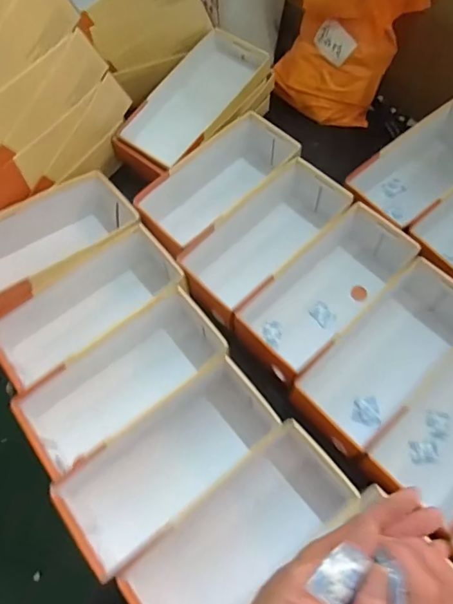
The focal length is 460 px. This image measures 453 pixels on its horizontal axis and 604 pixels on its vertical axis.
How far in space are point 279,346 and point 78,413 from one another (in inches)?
12.77

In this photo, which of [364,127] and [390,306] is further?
[364,127]

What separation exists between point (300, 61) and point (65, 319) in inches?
25.50

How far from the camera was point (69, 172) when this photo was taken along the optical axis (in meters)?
0.762

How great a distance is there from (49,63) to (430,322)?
67.7 centimetres

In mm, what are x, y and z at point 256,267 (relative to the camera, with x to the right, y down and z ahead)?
(53, -61, 817)

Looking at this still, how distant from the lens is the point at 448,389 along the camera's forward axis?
700 millimetres

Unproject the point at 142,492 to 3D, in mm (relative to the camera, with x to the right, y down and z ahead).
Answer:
(-118, 267, 652)

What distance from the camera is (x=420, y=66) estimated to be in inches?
33.20

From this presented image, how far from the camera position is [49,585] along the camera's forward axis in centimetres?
125.5

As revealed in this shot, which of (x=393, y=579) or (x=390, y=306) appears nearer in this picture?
(x=393, y=579)

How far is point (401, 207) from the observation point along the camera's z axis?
834 millimetres

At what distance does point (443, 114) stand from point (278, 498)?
0.712 m

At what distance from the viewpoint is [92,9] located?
748 mm

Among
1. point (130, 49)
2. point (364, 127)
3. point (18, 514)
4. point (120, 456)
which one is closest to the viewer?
point (120, 456)

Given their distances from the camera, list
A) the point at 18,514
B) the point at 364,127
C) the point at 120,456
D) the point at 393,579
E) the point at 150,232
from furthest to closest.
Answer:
the point at 18,514
the point at 364,127
the point at 150,232
the point at 120,456
the point at 393,579

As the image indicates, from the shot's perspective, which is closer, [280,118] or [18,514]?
[280,118]

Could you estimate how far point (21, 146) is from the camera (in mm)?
657

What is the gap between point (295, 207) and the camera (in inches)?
32.74

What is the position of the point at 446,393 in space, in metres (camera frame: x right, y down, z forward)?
(0.330, 0.137, 0.698)

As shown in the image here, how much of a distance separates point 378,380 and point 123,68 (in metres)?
0.697

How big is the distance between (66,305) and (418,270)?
570 mm

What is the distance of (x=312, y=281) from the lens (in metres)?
0.772
